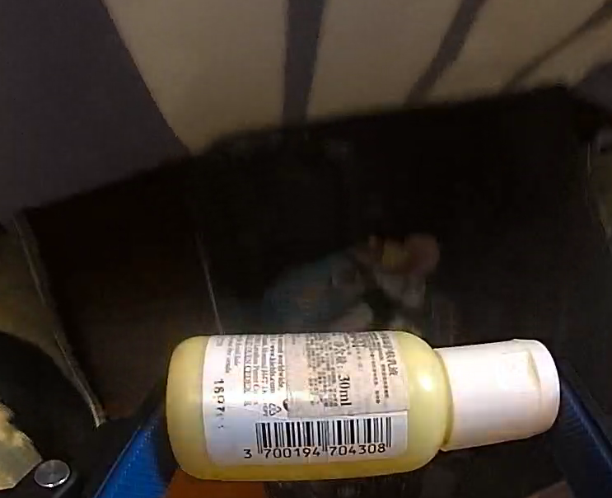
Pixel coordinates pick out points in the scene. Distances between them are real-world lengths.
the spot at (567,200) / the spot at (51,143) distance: 0.255m
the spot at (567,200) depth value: 0.256m
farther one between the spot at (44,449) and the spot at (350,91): the spot at (44,449)
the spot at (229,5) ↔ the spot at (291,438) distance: 0.098m
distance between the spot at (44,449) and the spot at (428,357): 0.309m
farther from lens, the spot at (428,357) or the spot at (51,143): the spot at (51,143)
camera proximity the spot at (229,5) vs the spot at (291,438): the spot at (291,438)
